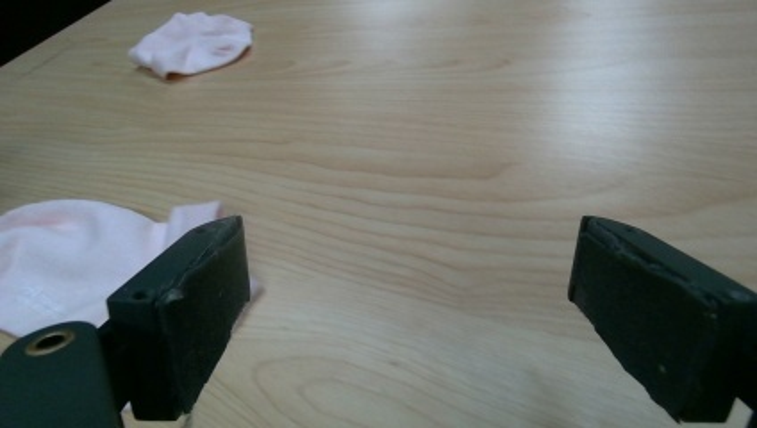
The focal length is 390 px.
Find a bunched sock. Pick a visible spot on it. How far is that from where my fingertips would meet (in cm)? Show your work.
Where the fingertips would meet: at (408, 236), depth ≈ 11.2 cm
Bunched sock: at (191, 43), depth ≈ 35.2 cm
Forward = object depth - fingertip depth = 35.2 - 11.2 = 24.0 cm
Right of the fingertips ≈ -17.9 cm
Down from the fingertips ≈ -16.2 cm
Total distance = sqrt(forward^2 + right^2 + down^2) = sqrt(24.0^2 + (-17.9)^2 + (-16.2)^2) = 34.0 cm
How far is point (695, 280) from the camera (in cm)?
6.2
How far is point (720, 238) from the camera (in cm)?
14.7
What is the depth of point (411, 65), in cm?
27.5
